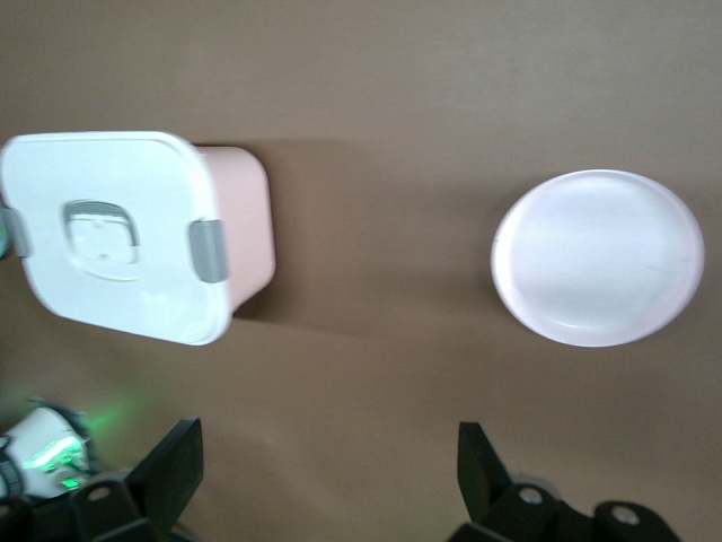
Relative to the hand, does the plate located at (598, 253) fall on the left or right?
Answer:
right
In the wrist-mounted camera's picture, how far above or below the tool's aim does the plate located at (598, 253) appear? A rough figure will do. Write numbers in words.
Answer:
forty-seven millimetres up
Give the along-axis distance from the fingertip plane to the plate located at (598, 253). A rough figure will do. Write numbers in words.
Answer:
two hundred eighty-five millimetres
